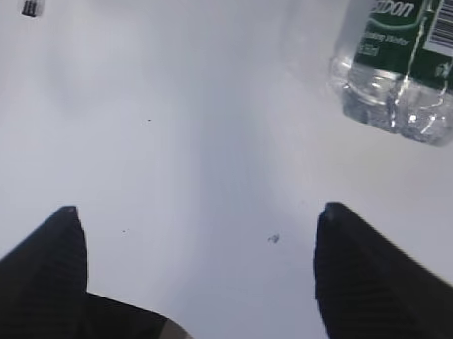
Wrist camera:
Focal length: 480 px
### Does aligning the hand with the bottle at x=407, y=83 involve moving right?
Yes.

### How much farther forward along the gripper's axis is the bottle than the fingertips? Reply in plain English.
About 110 millimeters, forward only.

